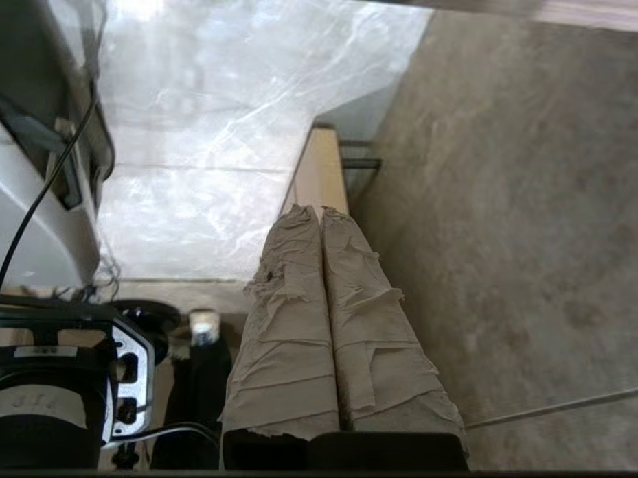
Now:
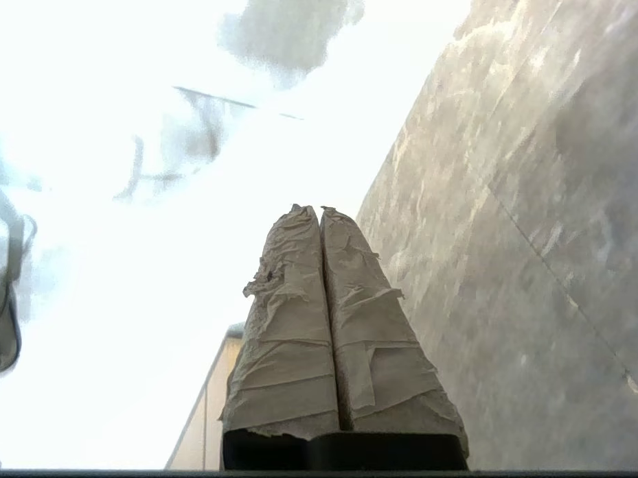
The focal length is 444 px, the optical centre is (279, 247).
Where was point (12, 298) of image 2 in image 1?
[98, 97]
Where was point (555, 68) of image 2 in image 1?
out of view
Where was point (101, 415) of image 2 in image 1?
[199, 215]
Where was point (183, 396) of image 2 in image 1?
[273, 193]
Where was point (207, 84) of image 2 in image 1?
out of view
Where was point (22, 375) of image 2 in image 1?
[123, 179]
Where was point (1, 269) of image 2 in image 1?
[81, 63]
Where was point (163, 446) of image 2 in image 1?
[258, 243]
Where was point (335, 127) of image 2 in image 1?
out of view
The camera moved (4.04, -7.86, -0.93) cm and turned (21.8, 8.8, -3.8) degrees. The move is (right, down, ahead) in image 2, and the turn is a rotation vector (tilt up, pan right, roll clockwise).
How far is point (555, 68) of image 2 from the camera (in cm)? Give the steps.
Same point in image 1: out of view, so can't triangulate
Depth by eye ≈ 34.7 cm
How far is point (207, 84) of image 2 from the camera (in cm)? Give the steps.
Same point in image 1: out of view, so can't triangulate
Depth by eye ≈ 53.6 cm
